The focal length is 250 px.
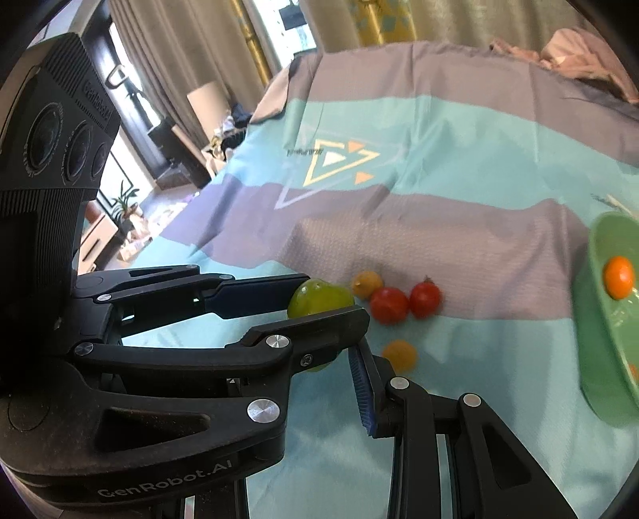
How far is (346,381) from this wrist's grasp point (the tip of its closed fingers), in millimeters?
66

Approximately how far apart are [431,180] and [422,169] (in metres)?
0.026

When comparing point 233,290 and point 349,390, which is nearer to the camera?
point 233,290

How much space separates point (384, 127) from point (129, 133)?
7.841ft

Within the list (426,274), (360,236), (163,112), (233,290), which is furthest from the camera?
(163,112)

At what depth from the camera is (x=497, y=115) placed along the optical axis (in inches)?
10.79

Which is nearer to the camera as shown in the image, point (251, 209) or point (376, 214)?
point (376, 214)

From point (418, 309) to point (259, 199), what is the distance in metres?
0.296

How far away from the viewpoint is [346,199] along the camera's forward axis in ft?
0.971

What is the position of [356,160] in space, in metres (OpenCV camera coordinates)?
(0.063, -0.189, 0.376)

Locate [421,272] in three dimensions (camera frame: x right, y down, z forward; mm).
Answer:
(90, -1, 204)

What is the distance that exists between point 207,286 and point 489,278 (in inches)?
8.25

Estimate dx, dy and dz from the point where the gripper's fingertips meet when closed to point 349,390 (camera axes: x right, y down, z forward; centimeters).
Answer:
(2.2, 5.1, 3.9)

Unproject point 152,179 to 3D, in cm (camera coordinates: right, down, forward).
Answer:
(-164.5, -93.6, 189.9)

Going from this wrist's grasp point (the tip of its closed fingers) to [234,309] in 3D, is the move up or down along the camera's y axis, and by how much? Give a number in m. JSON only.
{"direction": "up", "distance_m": 0.019}

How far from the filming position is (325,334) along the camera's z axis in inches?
3.32

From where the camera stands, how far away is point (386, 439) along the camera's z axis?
0.442 ft

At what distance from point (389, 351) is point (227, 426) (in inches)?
5.64

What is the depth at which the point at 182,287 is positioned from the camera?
0.331ft

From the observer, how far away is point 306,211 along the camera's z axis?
317 millimetres

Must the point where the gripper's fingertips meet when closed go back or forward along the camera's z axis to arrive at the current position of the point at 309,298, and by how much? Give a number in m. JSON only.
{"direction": "back", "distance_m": 0.021}

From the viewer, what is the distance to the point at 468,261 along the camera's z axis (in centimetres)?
18.7

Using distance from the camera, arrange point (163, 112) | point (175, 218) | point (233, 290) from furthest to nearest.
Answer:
point (163, 112)
point (175, 218)
point (233, 290)

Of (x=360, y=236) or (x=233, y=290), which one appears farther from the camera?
(x=360, y=236)

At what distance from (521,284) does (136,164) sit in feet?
8.701

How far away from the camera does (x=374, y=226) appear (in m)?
0.232

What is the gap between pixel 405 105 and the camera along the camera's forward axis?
0.347 m
